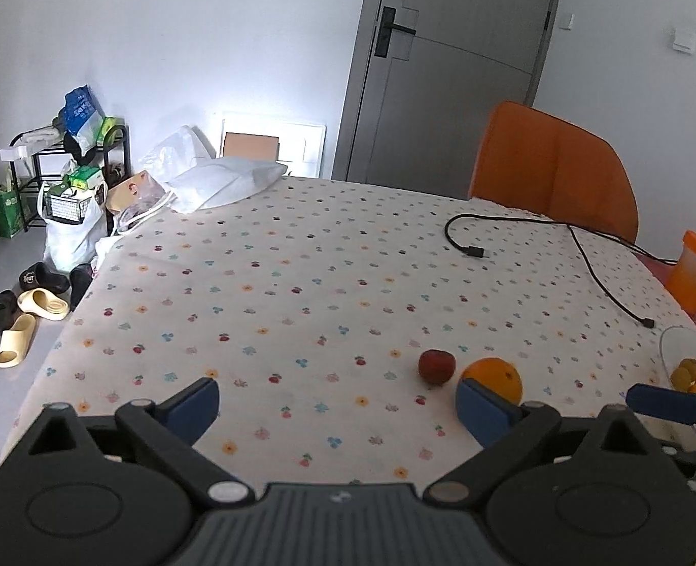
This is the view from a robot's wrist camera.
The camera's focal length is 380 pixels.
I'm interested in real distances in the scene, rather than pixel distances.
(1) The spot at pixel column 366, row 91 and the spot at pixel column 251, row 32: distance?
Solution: ~570 mm
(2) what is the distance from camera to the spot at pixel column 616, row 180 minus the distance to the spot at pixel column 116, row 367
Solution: ~515 mm
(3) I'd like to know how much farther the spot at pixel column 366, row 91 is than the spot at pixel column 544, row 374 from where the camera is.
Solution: ~1246 mm
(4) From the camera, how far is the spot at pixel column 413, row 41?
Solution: ~1380 mm
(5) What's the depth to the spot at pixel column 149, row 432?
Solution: ~75 mm
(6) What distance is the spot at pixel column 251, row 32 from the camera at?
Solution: ~1311 mm
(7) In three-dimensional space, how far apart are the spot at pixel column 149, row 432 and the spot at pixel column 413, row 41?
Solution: ~1726 mm
